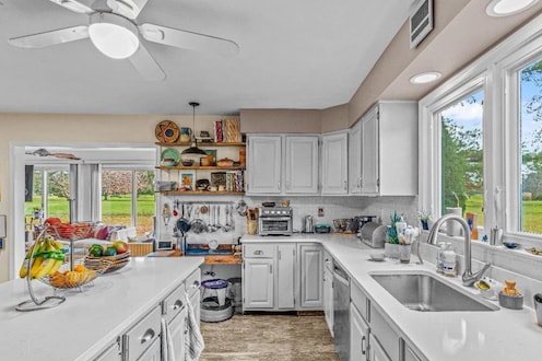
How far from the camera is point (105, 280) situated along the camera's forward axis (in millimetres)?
1944

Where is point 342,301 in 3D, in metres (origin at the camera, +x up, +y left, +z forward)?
(-0.89, -0.53, 2.56)

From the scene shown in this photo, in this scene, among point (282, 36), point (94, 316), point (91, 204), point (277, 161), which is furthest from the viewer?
point (91, 204)

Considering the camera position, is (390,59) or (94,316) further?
(390,59)

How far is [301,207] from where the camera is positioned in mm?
4604

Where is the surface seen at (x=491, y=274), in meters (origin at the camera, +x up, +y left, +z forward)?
(-0.48, -1.14, 1.74)

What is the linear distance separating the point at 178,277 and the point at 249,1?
1.61 m

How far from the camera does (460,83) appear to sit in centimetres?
221

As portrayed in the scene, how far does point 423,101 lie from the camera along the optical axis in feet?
9.23

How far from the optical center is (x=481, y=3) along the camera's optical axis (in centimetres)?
138

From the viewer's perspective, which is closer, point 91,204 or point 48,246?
point 48,246

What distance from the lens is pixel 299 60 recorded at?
2.72 metres

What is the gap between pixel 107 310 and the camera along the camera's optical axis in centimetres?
146

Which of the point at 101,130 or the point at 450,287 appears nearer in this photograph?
the point at 450,287

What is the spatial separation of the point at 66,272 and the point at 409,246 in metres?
2.10

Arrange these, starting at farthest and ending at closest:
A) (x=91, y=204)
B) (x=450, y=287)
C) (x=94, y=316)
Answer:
(x=91, y=204)
(x=450, y=287)
(x=94, y=316)

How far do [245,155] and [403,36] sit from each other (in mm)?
2691

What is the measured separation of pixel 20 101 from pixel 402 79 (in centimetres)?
408

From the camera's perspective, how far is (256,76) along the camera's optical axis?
122 inches

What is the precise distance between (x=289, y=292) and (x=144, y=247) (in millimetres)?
2082

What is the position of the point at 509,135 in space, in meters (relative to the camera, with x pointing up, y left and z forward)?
(0.24, -1.27, 1.79)

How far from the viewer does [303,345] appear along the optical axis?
3.14 metres

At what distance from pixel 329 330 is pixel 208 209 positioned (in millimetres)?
2171
